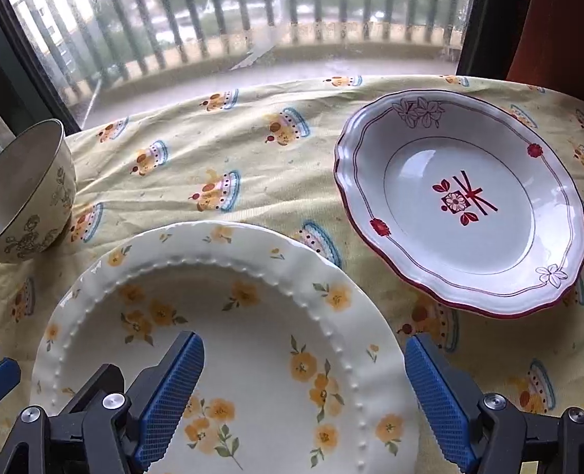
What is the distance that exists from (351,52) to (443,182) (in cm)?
185.5

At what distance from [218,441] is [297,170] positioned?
176 millimetres

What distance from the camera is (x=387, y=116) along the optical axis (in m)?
0.202

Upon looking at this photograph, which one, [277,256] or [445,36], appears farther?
[445,36]

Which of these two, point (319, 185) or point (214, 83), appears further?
point (214, 83)

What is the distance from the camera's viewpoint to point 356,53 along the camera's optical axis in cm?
167.0

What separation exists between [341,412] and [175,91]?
1.879 meters

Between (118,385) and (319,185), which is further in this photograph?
(319,185)

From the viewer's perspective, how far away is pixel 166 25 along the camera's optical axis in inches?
57.21

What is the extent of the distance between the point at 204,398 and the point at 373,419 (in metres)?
0.085

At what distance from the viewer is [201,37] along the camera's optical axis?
5.135 feet

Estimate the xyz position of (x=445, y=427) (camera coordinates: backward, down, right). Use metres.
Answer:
(-0.070, 0.053, 0.043)

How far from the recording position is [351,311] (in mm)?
131

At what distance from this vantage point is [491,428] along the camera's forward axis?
0.058m

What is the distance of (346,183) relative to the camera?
0.168 meters

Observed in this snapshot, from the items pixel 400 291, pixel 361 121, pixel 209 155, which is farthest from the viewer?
pixel 209 155

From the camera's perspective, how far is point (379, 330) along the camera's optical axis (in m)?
0.126

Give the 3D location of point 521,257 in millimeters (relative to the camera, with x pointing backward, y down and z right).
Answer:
(-161, 11, 143)

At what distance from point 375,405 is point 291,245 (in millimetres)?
82

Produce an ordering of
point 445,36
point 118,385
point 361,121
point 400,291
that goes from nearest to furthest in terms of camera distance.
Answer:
point 118,385, point 400,291, point 361,121, point 445,36

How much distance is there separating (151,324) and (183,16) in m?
1.916

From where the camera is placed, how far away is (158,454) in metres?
0.066

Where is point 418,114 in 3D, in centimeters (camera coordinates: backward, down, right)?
(-20.8, -9.2, 9.2)
